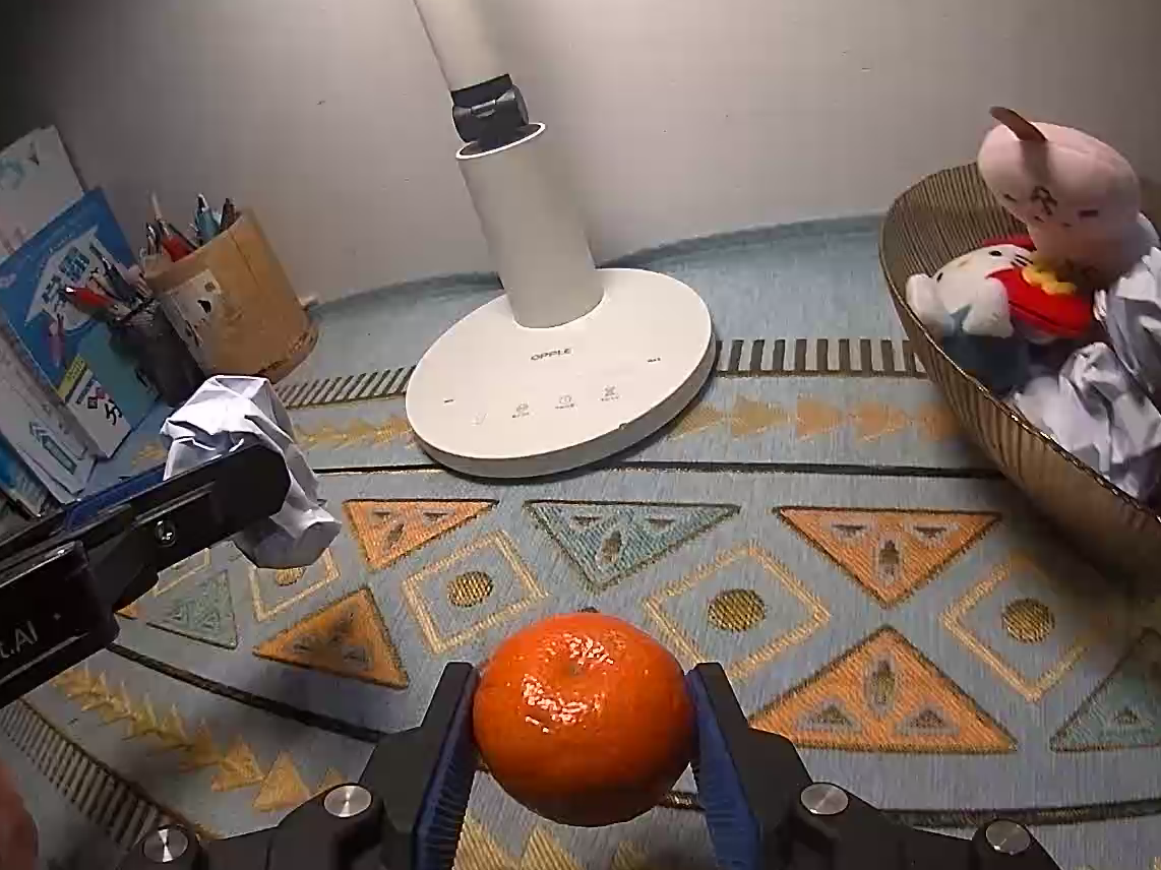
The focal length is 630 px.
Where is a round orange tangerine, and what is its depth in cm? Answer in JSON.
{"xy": [583, 715], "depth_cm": 9.7}
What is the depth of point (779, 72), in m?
0.247
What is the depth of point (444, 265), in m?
0.398
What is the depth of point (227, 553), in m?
0.300
